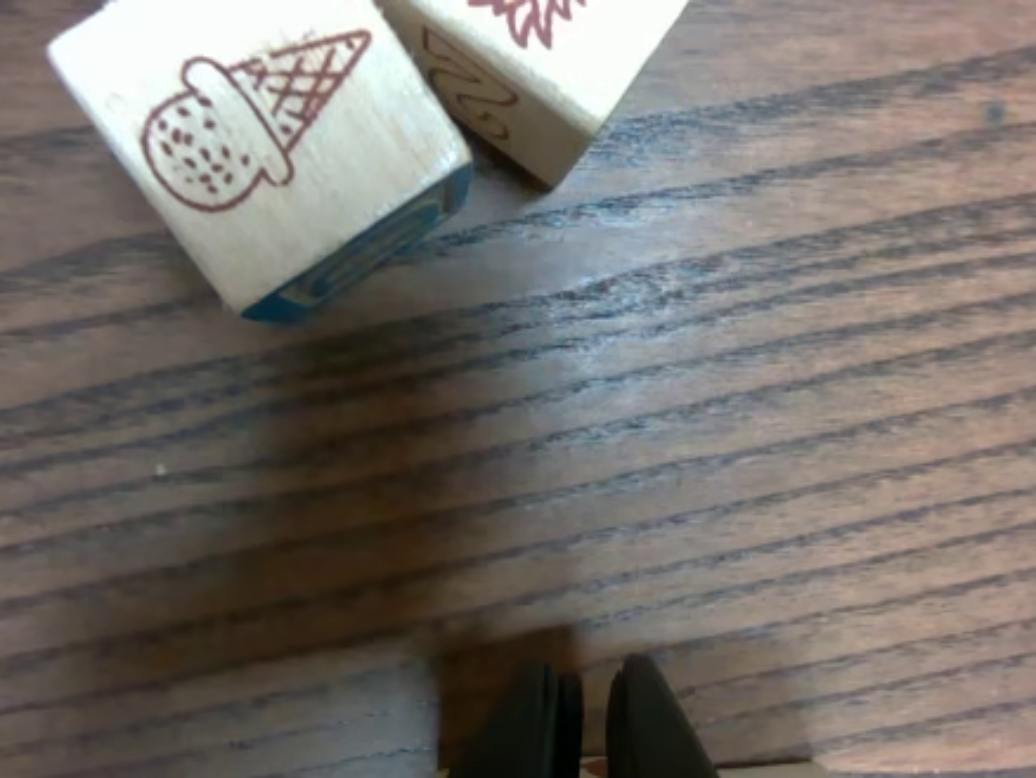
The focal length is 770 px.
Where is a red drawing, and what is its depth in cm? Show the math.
Pixel: (223, 131)
Edges: (184, 64), (303, 133)
Span in pixels = sqrt((303 - 184)^2 + (133 - 64)^2) = 138 px
Real span: about 1.3 cm
Distance from the camera = focal length * real span / span in pixels = 770 * 1.3 / 138 = 7.3 cm
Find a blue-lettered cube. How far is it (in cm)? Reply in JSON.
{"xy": [261, 105], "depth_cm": 7.5}
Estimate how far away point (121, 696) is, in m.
0.11
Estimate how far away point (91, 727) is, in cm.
10.7
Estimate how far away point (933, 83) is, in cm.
11.7
